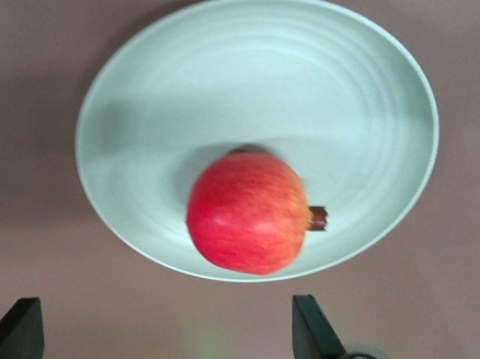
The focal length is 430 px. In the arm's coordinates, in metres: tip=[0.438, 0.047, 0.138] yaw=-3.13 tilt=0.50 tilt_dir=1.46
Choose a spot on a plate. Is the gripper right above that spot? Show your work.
Plate: at (288, 74)
Going straight down, the gripper lands at: (189, 120)
Offset right in the image ≈ 0.061 m
Offset up in the image ≈ 0.032 m
Image right, in the arm's axes = (cos(yaw), sin(yaw)) = (cos(-3.13), sin(-3.13)) = (-1.000, -0.012)
Image up, in the arm's axes = (-sin(yaw), cos(yaw)) = (0.012, -1.000)
Move = offset right · image right + offset up · image up = 0.061 · (-1.000, -0.012) + 0.032 · (0.012, -1.000) = (-0.061, -0.033) m
Target = tip + move = (0.438, 0.047) + (-0.061, -0.033) = (0.377, 0.014) m
Distance to move = √((-0.061)² + (-0.033)²) = 0.069 m
Lined up (within 0.02 m)? 0.069 ≥ 0.02, so no
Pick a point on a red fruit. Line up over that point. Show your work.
Red fruit: at (248, 220)
Going straight down, the gripper lands at: (189, 120)
Offset right in the image ≈ 0.037 m
Offset up in the image ≈ -0.026 m
Image right, in the arm's axes = (cos(yaw), sin(yaw)) = (cos(-3.13), sin(-3.13)) = (-1.000, -0.012)
Image up, in the arm's axes = (-sin(yaw), cos(yaw)) = (0.012, -1.000)
Move = offset right · image right + offset up · image up = 0.037 · (-1.000, -0.012) + (-0.026) · (0.012, -1.000) = (-0.037, 0.026) m
Target = tip + move = (0.438, 0.047) + (-0.037, 0.026) = (0.401, 0.073) m
Distance to move = √((-0.037)² + 0.026²) = 0.045 m
Lined up already (within 0.02 m)? 0.045 ≥ 0.02, so no
